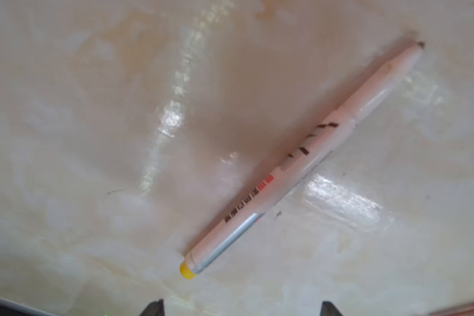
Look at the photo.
Turn this photo 90° to the right: does the white pen at (336, 127) end up below or above the yellow cap at (185, 270)?
Answer:
below
Is this statement false or true: the yellow cap at (185, 270) is not to the right of the white pen at (336, 127)?
Answer:
true
If you read the image row by row starting at the top edge, which of the yellow cap at (185, 270) or the white pen at (336, 127) comes up first?
Answer:
the white pen
